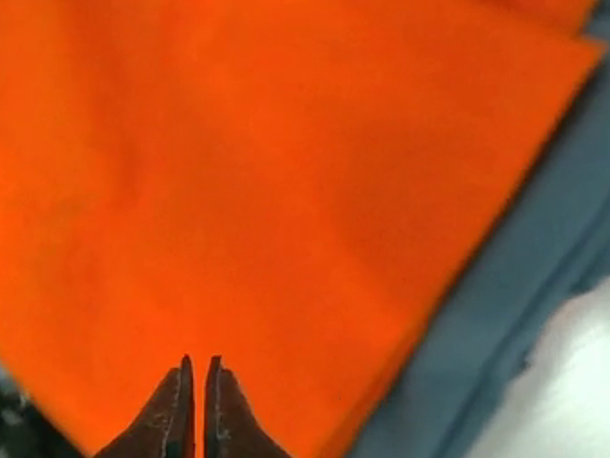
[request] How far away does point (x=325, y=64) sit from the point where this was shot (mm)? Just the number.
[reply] 213
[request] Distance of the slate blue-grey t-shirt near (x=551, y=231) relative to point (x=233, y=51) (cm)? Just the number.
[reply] 11.0
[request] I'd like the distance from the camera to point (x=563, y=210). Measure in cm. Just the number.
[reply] 18.9
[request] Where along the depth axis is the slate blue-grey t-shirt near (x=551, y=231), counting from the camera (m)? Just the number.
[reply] 0.191
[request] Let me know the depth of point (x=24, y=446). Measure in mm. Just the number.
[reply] 398
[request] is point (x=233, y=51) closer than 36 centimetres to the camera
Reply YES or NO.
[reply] YES
